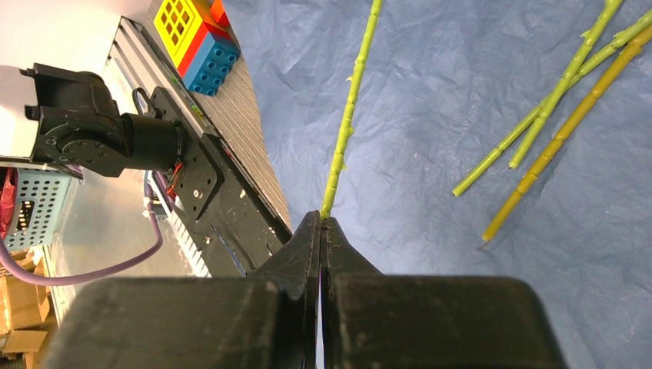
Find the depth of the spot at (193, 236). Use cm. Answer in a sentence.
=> The z-distance from the camera to the spot at (193, 236) is 38.5 cm.
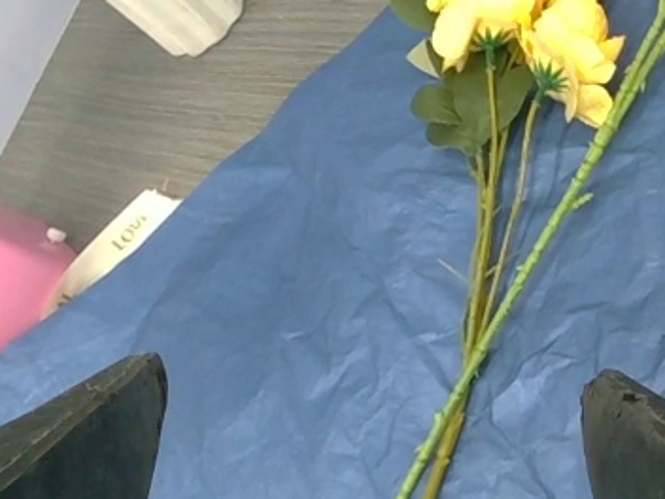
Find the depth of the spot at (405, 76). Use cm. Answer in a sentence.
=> The z-distance from the camera to the spot at (405, 76) is 49.5 cm.
